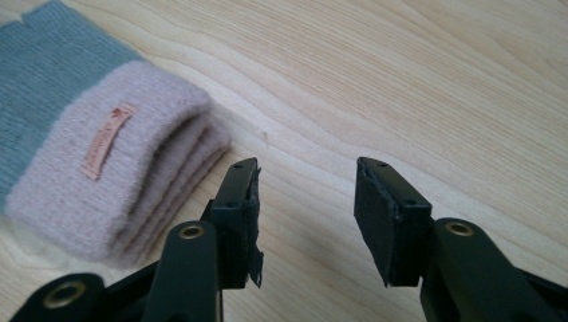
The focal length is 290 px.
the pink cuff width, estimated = 0.08m
